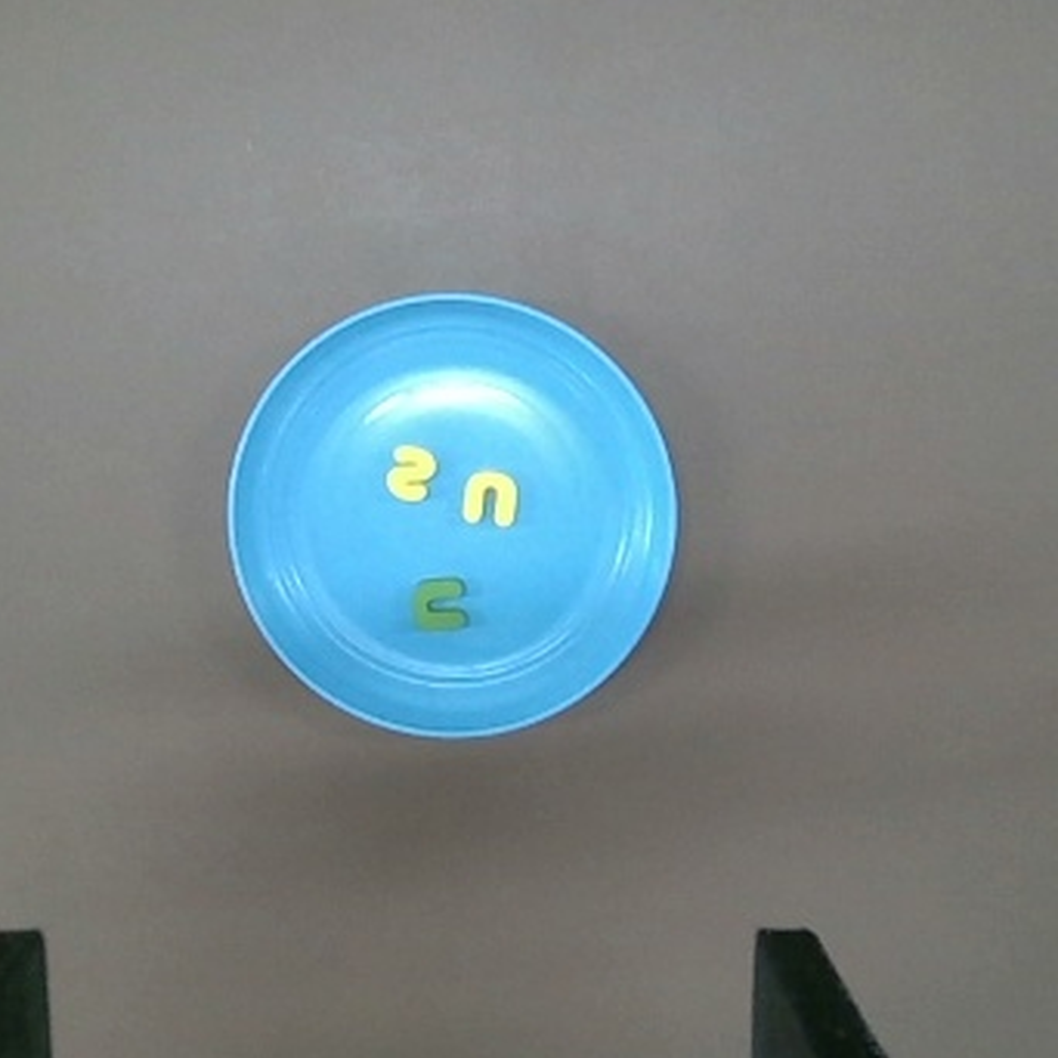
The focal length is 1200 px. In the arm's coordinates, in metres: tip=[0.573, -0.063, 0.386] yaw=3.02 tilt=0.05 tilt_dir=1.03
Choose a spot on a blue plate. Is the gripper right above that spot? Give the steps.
Blue plate: at (453, 490)
Spot straight below the gripper: (476, 524)
Offset right in the picture ≈ -0.011 m
Offset up in the picture ≈ 0.016 m
Picture right, in the arm's axes = (cos(yaw), sin(yaw)) = (cos(3.02), sin(3.02)) = (-0.993, 0.121)
Picture up, in the arm's axes = (-sin(yaw), cos(yaw)) = (-0.121, -0.993)
Move = offset right × picture right + offset up × picture up = -0.011 × (-0.993, 0.121) + 0.016 × (-0.121, -0.993) = (0.009, -0.017) m
New position = tip + move = (0.573, -0.063) + (0.009, -0.017) = (0.582, -0.080) m
Distance to move = √(0.009² + (-0.017)²) = 0.019 m
Lined up (within 0.02 m)? 0.019 < 0.02, so yes
